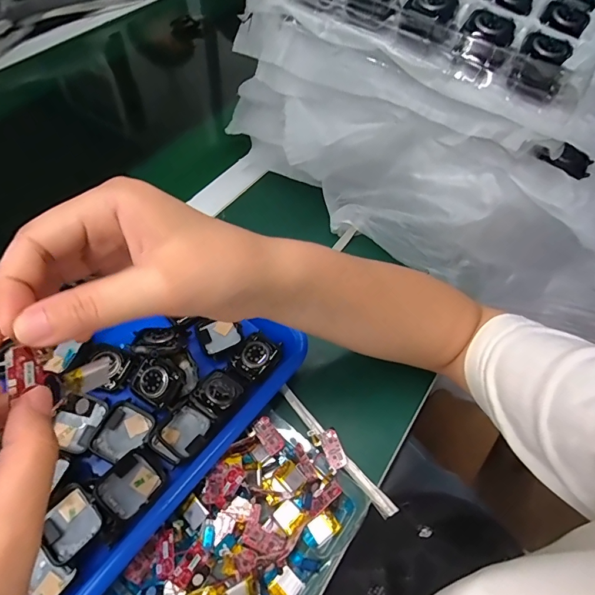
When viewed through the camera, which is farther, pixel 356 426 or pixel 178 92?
pixel 178 92

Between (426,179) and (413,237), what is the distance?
0.179 feet

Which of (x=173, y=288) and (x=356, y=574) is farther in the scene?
(x=356, y=574)

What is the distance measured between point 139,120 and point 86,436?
163.8 centimetres

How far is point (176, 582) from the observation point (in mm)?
270

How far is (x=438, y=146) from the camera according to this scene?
1.178 ft

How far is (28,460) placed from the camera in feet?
0.451

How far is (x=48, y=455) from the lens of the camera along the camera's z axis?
143 millimetres

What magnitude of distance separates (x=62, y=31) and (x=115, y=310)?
0.729 meters

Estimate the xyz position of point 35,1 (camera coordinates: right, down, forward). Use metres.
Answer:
(-0.410, -0.463, 0.630)

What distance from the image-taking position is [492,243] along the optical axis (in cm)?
38.6

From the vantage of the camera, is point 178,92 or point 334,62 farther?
point 178,92

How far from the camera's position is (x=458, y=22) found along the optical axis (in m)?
0.316

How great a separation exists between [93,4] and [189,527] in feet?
2.633

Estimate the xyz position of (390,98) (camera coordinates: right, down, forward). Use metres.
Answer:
(0.079, -0.170, 0.343)

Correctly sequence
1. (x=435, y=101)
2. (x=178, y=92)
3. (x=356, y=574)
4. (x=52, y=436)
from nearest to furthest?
(x=52, y=436)
(x=435, y=101)
(x=356, y=574)
(x=178, y=92)

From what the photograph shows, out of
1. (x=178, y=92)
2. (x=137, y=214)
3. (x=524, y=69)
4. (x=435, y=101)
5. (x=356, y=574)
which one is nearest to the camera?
(x=137, y=214)

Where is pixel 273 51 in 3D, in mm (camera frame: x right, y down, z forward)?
(-22, -220, 360)

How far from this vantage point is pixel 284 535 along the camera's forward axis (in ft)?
0.941

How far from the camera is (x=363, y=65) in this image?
13.53 inches

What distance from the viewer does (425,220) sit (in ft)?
1.248

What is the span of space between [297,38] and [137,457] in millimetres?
368

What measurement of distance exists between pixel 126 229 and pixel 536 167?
1.120 ft
